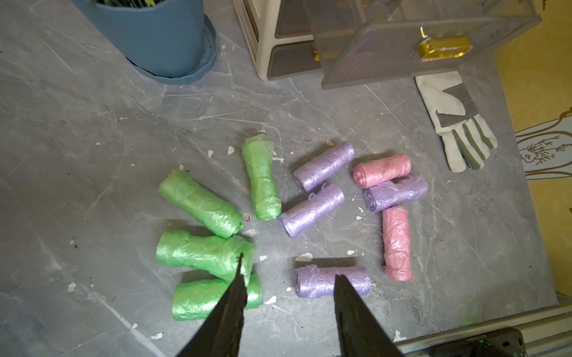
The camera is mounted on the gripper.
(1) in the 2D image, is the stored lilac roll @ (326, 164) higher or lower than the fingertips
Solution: higher
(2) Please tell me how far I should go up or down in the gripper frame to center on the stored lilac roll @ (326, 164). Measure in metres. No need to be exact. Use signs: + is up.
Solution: -0.04
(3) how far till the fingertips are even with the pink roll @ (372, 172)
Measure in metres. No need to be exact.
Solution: 0.22
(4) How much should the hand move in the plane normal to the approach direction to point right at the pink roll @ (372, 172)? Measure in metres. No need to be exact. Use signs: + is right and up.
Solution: 0.13, -0.05
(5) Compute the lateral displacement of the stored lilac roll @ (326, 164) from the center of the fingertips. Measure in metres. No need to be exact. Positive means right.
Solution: 0.06
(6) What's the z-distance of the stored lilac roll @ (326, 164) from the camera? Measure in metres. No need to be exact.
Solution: 0.30
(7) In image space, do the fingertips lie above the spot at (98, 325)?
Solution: yes
